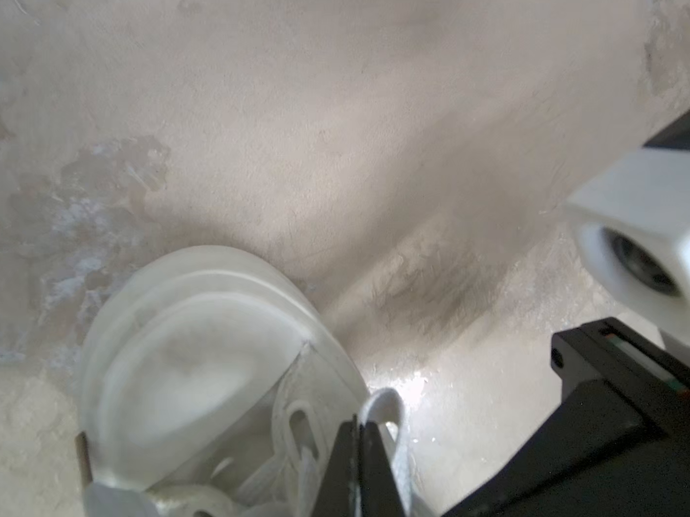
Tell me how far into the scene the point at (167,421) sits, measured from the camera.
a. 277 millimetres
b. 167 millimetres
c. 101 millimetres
c
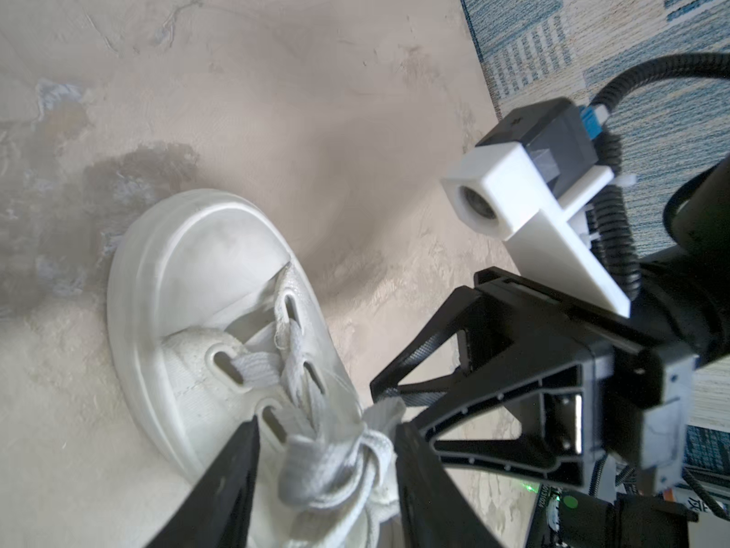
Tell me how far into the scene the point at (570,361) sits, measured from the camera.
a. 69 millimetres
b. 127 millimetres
b
